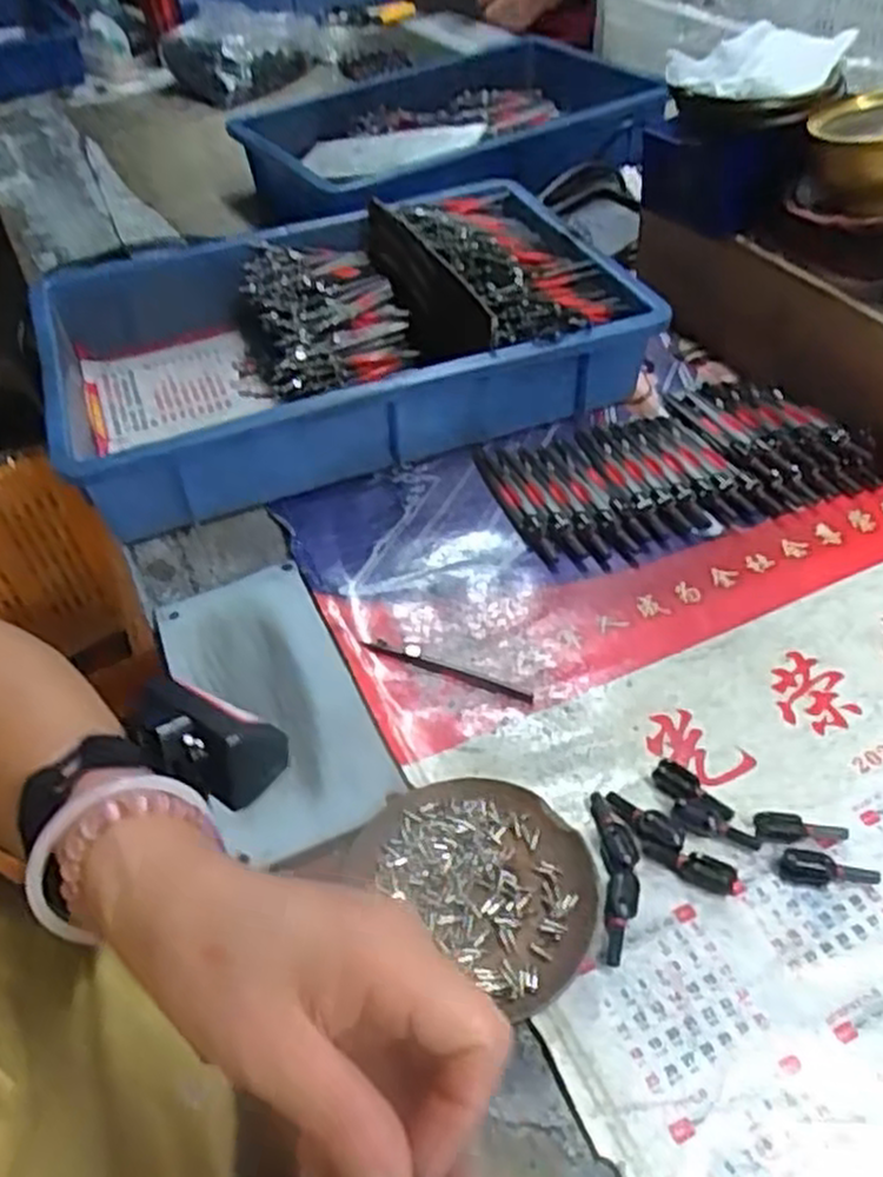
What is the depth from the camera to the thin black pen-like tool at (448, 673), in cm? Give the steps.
Edge pixels: (363, 641), (534, 699)
Real size across the view ≈ 10.4 cm
Apparent size = sqrt((534 - 363)^2 + (699 - 641)^2) = 181 px
Focal length ≈ 880 px
Depth = focal length * real size / apparent size = 880 * 10.4 / 181 = 50.6 cm
